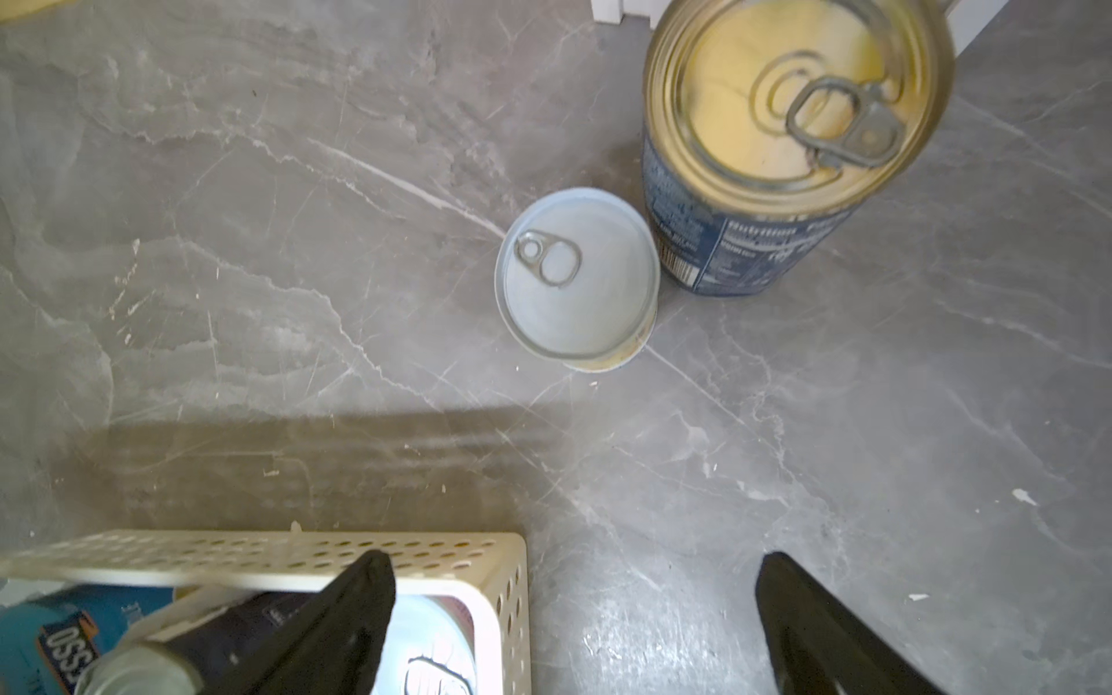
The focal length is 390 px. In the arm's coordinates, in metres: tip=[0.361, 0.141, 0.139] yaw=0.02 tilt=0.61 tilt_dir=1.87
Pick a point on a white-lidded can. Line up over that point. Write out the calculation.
White-lidded can: pixel (577, 271)
Where the gripper would land: (612, 473)
Gap right in the image ≈ -0.010 m
Gap up in the image ≈ 0.094 m
Image right, in the arm's axes = (cos(yaw), sin(yaw)) = (cos(0.02), sin(0.02)) = (1.000, 0.020)
Image up, in the arm's axes = (-sin(yaw), cos(yaw)) = (-0.020, 1.000)
Move = gap right * image right + gap up * image up = -0.010 * (1.000, 0.020) + 0.094 * (-0.020, 1.000) = (-0.012, 0.094) m
Target = tip + move = (0.361, 0.141) + (-0.012, 0.094) = (0.349, 0.235) m
Distance to move = sqrt((-0.012)^2 + 0.094^2) = 0.095 m
Lined up to begin with (within 0.02 m)? 0.095 >= 0.02, so no
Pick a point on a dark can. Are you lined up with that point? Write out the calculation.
Dark can: pixel (797, 95)
Where the gripper would land: (612, 473)
Gap right in the image ≈ 0.068 m
Gap up in the image ≈ 0.128 m
Image right, in the arm's axes = (cos(yaw), sin(yaw)) = (cos(0.02), sin(0.02)) = (1.000, 0.020)
Image up, in the arm's axes = (-sin(yaw), cos(yaw)) = (-0.020, 1.000)
Move = gap right * image right + gap up * image up = 0.068 * (1.000, 0.020) + 0.128 * (-0.020, 1.000) = (0.065, 0.129) m
Target = tip + move = (0.361, 0.141) + (0.065, 0.129) = (0.426, 0.270) m
Distance to move = sqrt(0.065^2 + 0.129^2) = 0.144 m
Lined up (within 0.02 m)? 0.144 >= 0.02, so no
